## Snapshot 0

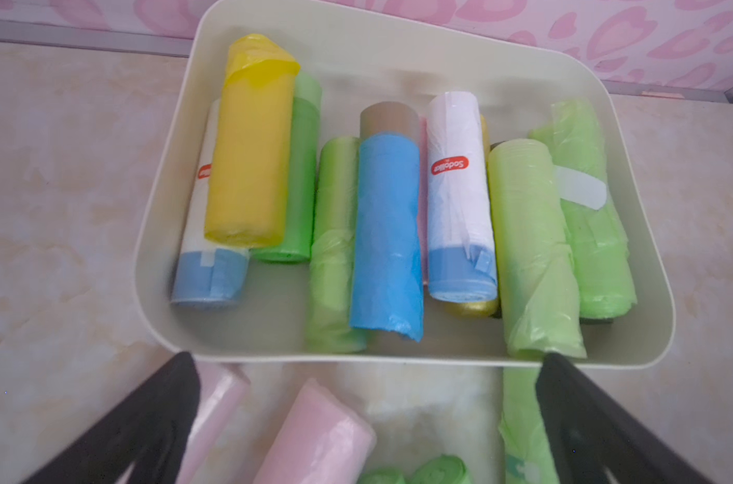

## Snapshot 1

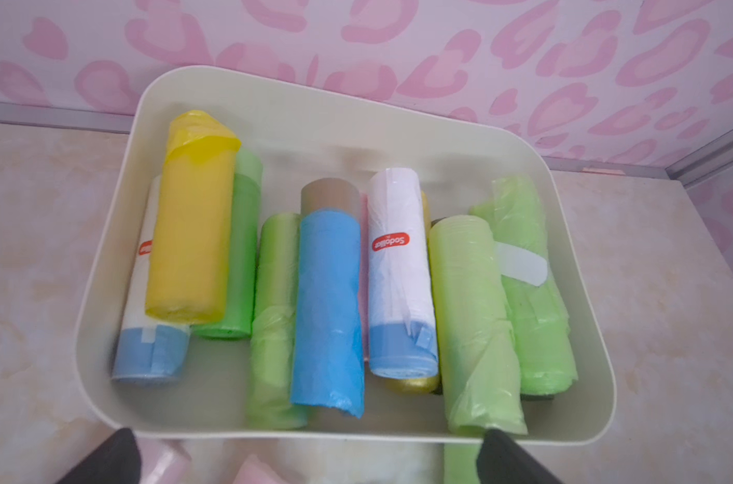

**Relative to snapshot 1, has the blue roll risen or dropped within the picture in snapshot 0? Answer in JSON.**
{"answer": "risen"}

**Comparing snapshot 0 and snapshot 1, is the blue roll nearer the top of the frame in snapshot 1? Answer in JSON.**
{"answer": "no"}

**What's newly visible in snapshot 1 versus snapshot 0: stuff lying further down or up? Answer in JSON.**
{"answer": "up"}

